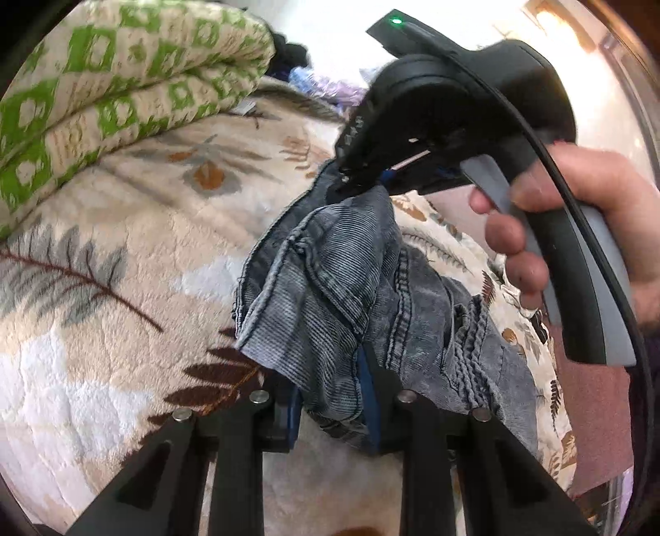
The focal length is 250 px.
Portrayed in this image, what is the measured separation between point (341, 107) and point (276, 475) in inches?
26.40

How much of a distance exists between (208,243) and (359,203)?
10.1cm

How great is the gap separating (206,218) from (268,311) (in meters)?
0.11

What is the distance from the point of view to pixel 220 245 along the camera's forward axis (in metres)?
0.16

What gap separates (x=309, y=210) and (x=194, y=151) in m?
0.16

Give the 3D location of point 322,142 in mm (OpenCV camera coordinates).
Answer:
(-12, -264, 416)

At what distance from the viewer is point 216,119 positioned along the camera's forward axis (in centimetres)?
26.4

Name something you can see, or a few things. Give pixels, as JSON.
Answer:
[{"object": "rolled green-and-cream quilt", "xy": [102, 83]}, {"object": "leaf-print blanket", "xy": [102, 329]}]

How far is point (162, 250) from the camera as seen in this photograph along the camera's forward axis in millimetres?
129

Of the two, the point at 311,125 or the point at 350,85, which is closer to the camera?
the point at 311,125

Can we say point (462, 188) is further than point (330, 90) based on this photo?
Yes

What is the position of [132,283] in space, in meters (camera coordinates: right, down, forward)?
(-0.107, -0.001, 0.108)

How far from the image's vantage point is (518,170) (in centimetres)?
8.2

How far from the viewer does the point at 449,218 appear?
1.954ft

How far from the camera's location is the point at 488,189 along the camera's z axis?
0.331 feet

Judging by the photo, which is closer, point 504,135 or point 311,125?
point 504,135

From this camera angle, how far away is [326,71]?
473mm

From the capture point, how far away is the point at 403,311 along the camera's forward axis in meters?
0.16
